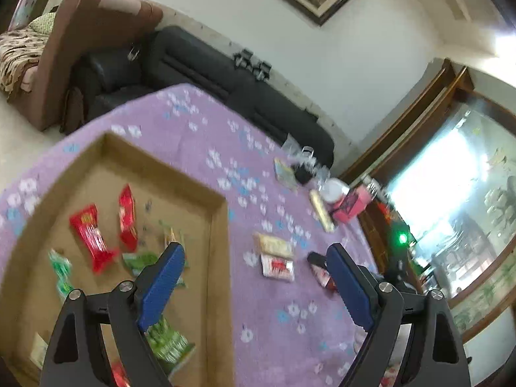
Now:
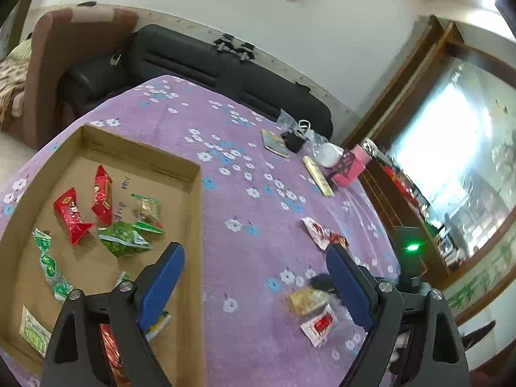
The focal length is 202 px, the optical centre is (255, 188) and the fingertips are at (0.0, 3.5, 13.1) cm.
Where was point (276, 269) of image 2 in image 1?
[284, 302]
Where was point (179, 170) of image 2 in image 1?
[204, 199]
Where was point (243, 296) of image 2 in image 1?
[257, 327]
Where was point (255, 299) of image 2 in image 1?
[266, 330]
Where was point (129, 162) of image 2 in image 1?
[152, 180]
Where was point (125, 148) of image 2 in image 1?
[150, 166]
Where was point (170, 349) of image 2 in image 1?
[195, 375]
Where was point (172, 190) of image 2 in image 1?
[195, 218]
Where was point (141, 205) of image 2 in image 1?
[167, 234]
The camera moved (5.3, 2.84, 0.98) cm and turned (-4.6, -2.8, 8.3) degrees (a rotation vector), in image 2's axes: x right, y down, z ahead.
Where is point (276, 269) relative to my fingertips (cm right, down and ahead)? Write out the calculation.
Same point in image 1: (284, 302)
Lens distortion: too large to triangulate
Depth by eye ~ 27.4 cm
Right of the camera ~ 3.0 cm
Down from the camera ~ 11.7 cm
From the fingertips = (right, down, depth) - fingertips = (3.0, 11.7, 27.4) - (0.0, 3.5, 13.1) = (3.0, 8.2, 14.3) cm
Would closing now pinch that exact spot? no
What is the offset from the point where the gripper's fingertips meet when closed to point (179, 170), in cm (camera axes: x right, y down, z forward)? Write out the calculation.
Same point in image 1: (204, 199)
Lens distortion: too large to triangulate
Depth by eye ~ 28.1 cm
Right of the camera ~ -11.2 cm
Down from the camera ~ -2.7 cm
From the fingertips = (right, down, depth) - fingertips = (-11.2, -2.7, 28.1) - (0.0, 3.5, 13.1) = (-11.2, -6.2, 15.0) cm
Would closing now pinch that exact spot? no
